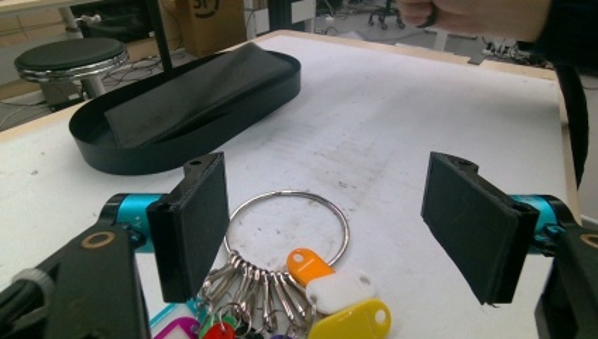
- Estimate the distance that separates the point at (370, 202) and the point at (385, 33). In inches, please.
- They're about 129.0 inches apart.
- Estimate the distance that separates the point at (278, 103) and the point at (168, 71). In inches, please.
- They're about 5.9 inches apart.
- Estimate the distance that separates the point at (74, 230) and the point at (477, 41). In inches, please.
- They're about 134.5 inches apart.
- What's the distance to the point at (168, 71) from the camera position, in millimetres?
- 391 millimetres or so.
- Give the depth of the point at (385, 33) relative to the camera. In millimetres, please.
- The point at (385, 33) sits about 3090 millimetres away.
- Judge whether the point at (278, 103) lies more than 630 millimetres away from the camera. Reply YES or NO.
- NO
